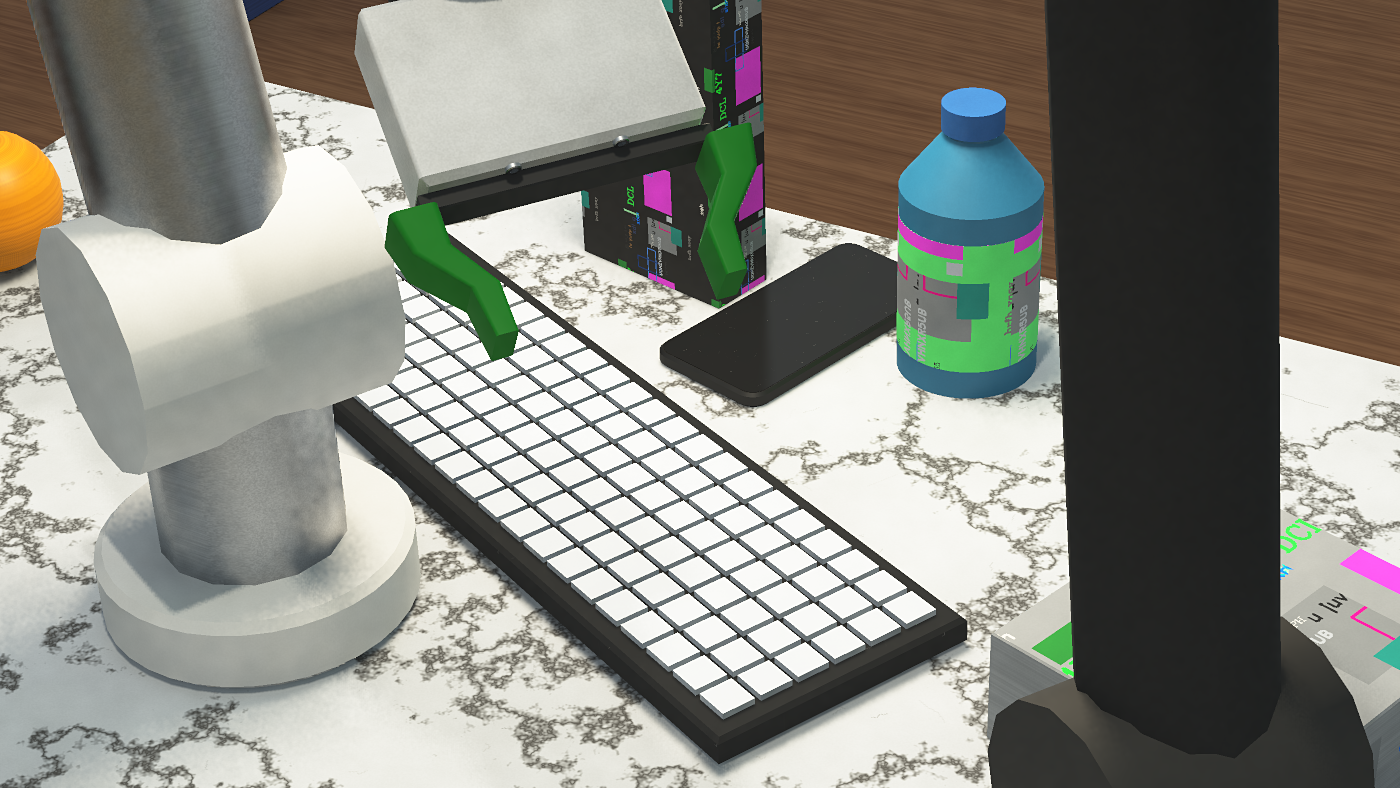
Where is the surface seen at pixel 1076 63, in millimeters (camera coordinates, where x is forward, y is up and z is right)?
(725, 91, 103)

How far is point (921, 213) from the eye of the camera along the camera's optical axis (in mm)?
1233

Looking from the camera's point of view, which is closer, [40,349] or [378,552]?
[378,552]

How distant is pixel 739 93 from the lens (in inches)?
51.25

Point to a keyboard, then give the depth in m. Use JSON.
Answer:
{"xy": [641, 526], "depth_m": 1.167}

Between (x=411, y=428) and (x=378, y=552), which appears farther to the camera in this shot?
(x=411, y=428)

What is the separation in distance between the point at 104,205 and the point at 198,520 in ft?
0.46

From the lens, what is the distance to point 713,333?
1.32m

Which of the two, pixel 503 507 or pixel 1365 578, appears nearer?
pixel 1365 578

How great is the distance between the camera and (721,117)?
1.30 meters

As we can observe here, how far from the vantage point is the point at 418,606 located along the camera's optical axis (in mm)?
1152

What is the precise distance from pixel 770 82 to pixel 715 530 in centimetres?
210.9

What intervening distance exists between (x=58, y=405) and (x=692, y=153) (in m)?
0.59

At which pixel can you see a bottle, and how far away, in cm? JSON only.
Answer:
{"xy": [969, 255], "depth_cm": 123.3}

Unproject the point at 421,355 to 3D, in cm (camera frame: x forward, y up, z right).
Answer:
(129.2, 1.9, -13.6)

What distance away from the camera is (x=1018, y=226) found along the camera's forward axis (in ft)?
4.04

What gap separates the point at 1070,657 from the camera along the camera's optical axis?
1023 mm

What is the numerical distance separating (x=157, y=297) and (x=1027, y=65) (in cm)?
233.4

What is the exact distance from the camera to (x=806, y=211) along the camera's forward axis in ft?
9.69
